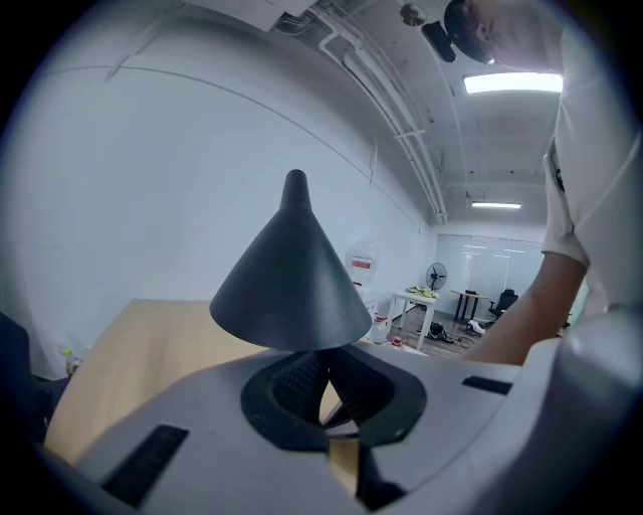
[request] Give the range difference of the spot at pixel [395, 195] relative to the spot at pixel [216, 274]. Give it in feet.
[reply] 4.9 ft
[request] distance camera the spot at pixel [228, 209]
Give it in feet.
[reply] 2.6 ft
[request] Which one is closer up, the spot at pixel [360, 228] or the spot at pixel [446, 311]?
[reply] The spot at pixel [360, 228]
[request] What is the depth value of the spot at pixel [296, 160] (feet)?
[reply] 3.5 ft
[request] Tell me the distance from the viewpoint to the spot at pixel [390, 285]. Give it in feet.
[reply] 8.1 ft
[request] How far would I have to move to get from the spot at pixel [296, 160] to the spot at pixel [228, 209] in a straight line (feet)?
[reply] 2.1 ft
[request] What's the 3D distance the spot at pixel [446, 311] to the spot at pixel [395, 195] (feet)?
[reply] 12.8 ft
